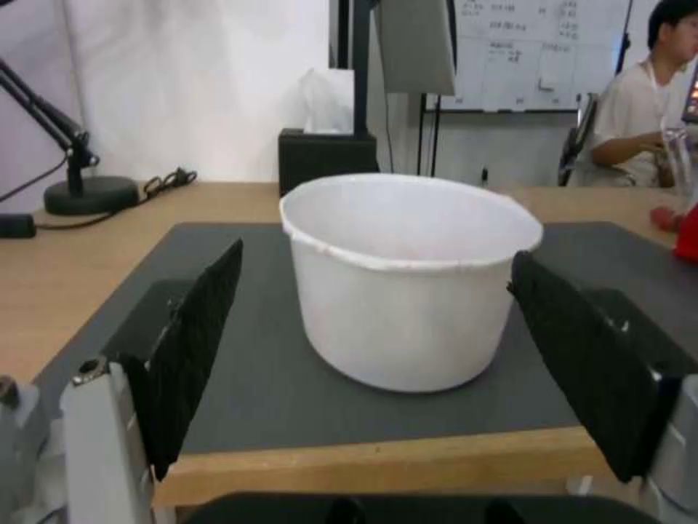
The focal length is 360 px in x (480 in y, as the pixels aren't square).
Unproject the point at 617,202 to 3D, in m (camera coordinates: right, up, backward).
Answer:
(0.618, 0.104, -0.805)

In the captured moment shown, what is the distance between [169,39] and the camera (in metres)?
0.761

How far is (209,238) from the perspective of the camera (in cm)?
54.3

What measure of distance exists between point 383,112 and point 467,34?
30.22 inches

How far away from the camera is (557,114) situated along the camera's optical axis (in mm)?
3082

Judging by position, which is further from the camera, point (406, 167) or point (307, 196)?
point (406, 167)

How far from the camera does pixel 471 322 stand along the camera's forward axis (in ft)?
0.906

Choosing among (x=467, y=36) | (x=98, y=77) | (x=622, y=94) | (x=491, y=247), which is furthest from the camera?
(x=467, y=36)

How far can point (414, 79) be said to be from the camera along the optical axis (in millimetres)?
1914

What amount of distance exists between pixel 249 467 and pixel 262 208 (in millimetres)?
494

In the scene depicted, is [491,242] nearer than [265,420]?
No

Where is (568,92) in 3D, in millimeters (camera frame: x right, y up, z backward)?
(1814, 1056, -2890)

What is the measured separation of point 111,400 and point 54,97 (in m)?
0.915

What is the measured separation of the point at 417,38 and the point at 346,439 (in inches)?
71.60

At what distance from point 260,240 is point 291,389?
0.289 metres

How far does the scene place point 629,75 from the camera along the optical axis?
1.851 metres

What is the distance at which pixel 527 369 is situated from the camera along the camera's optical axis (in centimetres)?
32.5

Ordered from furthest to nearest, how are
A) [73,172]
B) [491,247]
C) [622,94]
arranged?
1. [622,94]
2. [73,172]
3. [491,247]

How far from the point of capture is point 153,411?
0.257 ft

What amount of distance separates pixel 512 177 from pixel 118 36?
10.312 ft

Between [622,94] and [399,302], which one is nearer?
[399,302]

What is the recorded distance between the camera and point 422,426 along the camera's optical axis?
26.8cm

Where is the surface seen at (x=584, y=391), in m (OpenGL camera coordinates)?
(0.062, -0.025, -0.092)
